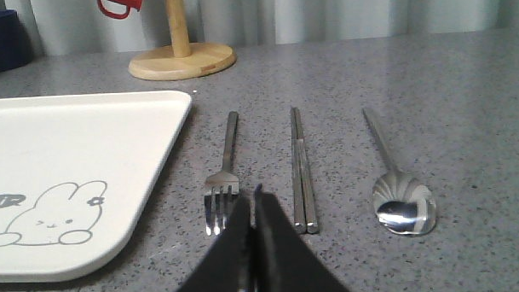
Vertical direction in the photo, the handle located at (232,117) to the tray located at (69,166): down.
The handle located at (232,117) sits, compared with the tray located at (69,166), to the right in the photo.
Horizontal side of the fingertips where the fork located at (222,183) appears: left
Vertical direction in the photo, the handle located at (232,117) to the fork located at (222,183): down.
